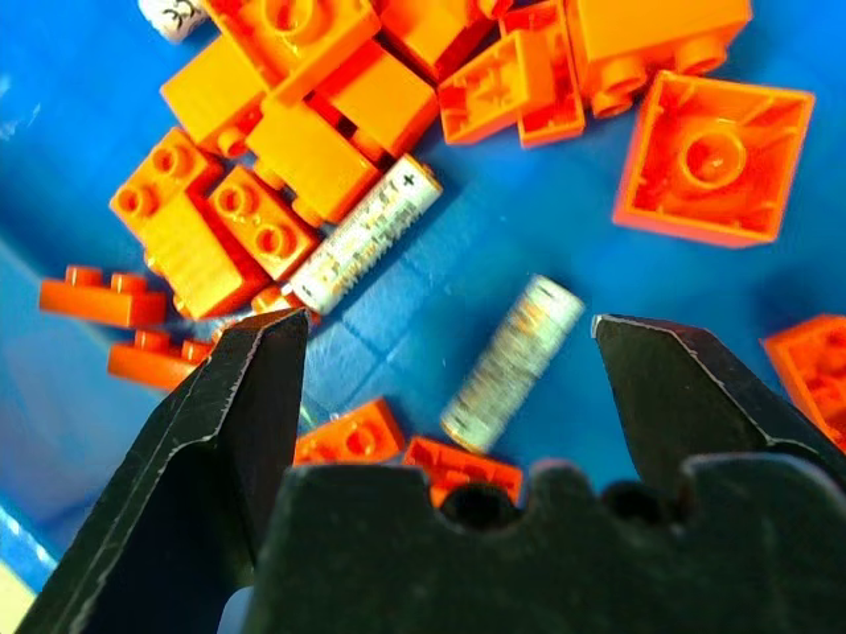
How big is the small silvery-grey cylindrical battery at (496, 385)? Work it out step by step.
Actual span: about 4.8 cm
Opposite edges: (458, 443), (563, 286)
Apparent span = sqrt((563 - 458)^2 + (443 - 286)^2) = 189 px
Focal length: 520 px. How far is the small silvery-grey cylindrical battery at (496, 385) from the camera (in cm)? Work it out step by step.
Distance = focal length * actual span / apparent span = 520 * 4.8 / 189 = 13.2 cm
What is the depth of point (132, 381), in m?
0.148
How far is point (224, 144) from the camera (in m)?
0.139
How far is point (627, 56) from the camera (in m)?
0.110
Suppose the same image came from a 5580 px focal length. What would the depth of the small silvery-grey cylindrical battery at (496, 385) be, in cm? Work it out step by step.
Distance = focal length * actual span / apparent span = 5580 * 4.8 / 189 = 141.7 cm
